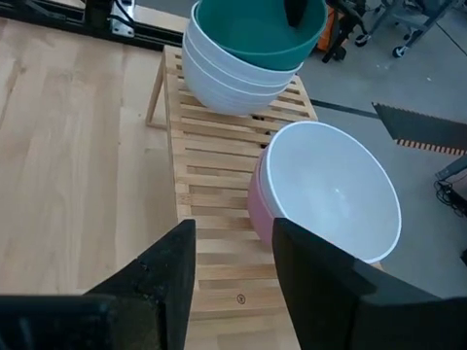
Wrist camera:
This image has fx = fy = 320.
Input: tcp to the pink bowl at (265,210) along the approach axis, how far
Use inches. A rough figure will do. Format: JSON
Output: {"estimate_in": 6}
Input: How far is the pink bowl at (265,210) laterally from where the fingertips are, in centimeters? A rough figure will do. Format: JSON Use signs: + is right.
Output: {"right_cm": 4}
